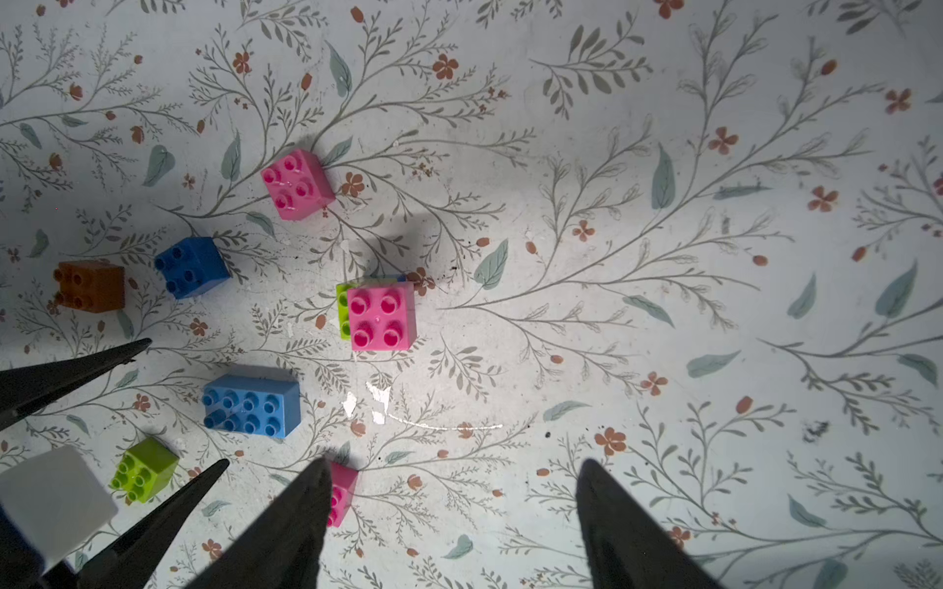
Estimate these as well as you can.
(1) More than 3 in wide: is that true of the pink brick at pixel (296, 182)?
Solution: no
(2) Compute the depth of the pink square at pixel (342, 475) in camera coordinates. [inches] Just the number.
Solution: 9.7
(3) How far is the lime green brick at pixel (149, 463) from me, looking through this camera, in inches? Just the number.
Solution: 10.3
